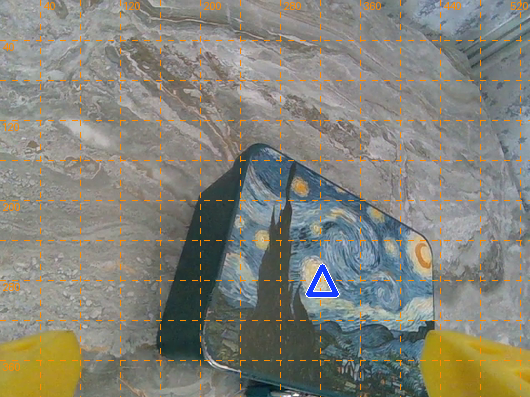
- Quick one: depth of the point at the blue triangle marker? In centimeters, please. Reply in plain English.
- Looking through the camera, the point at the blue triangle marker is about 20.7 centimeters away.
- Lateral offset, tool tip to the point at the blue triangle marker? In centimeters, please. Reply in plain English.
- The lateral offset of the point at the blue triangle marker from the gripper fingertips is 4.3 centimeters right.
